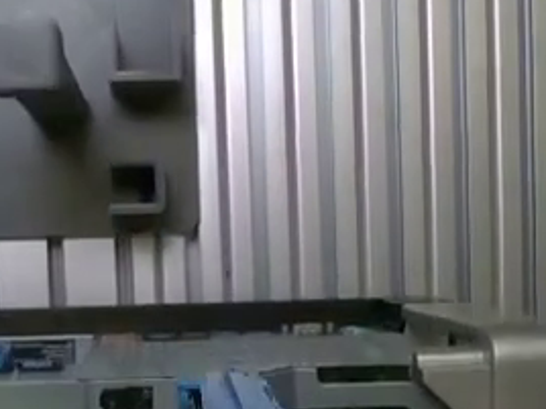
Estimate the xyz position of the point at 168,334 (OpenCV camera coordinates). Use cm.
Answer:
(-5.9, 7.3, 44.5)

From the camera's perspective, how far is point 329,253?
0.47 m

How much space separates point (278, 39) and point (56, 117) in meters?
0.14

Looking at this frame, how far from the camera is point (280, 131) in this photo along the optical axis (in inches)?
18.81

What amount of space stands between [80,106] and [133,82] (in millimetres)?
32

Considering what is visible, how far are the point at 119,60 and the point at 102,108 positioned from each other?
2.8 centimetres

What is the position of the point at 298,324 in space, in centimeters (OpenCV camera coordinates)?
(1.4, 6.8, 45.8)

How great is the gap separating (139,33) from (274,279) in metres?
0.16

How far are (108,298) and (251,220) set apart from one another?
93mm

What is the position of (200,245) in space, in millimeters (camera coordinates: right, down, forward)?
(-42, 24, 464)

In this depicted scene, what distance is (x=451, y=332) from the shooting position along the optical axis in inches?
13.71

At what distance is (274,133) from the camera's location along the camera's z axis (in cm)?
47.7

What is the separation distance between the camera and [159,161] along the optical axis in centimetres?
45.8

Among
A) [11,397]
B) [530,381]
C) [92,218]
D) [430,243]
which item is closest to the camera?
[11,397]

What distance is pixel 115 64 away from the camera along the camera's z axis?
1.484 ft

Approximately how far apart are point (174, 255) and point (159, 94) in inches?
3.55

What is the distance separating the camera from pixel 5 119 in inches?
17.65

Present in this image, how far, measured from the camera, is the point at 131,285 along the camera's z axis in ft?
1.50

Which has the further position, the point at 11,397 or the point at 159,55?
the point at 159,55

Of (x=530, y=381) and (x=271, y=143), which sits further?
(x=271, y=143)

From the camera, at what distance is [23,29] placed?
318 mm

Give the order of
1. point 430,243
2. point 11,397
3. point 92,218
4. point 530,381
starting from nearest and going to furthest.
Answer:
point 11,397, point 530,381, point 92,218, point 430,243
